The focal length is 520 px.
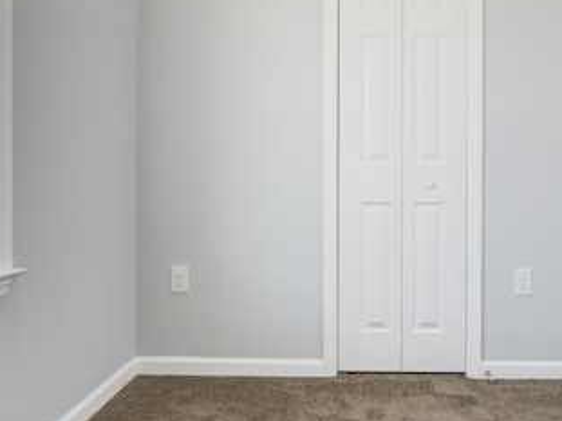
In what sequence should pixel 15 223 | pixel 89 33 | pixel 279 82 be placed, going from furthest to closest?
1. pixel 279 82
2. pixel 89 33
3. pixel 15 223

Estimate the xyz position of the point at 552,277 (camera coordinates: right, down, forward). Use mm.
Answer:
(1262, 308, 2324)

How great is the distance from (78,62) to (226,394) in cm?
148

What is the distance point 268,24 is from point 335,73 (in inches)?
15.4

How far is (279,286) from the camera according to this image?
8.11ft

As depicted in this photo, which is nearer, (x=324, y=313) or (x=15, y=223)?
(x=15, y=223)

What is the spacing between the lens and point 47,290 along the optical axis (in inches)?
70.4

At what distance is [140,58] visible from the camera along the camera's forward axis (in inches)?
97.8

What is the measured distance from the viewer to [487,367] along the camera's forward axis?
92.7 inches

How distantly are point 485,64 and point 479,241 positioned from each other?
82cm

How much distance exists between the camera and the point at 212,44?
2444 millimetres

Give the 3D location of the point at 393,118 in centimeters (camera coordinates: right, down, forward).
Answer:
(53, -44, 239)

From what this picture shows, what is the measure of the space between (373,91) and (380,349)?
4.01ft

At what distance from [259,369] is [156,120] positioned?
1278mm

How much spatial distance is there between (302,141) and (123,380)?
4.41 feet

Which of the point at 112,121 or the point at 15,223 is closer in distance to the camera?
the point at 15,223

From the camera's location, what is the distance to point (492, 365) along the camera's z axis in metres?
2.36

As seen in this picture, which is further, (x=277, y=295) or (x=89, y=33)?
(x=277, y=295)

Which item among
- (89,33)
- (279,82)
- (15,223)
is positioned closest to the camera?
(15,223)

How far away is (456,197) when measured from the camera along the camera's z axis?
2.37 m

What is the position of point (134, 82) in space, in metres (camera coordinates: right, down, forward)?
(-0.68, -0.61, 2.47)

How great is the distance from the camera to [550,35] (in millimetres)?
2269

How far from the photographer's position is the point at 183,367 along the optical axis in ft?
8.23
